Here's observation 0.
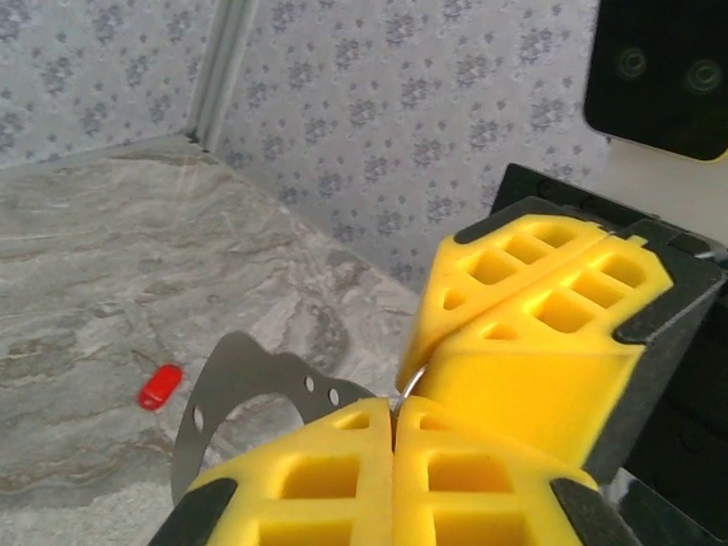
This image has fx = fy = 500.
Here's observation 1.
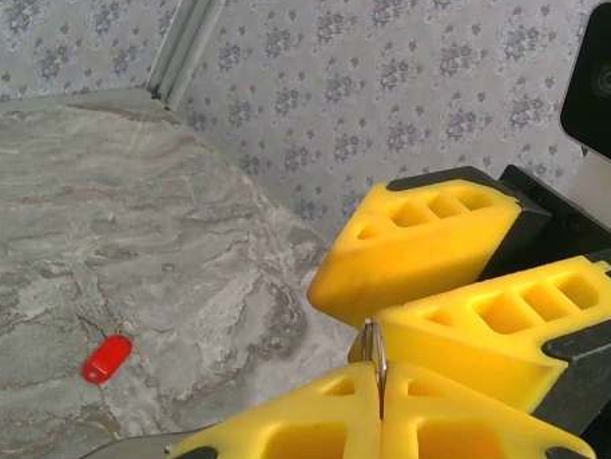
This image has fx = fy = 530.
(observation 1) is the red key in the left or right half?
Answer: left
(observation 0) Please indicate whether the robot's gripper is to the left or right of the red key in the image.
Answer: right
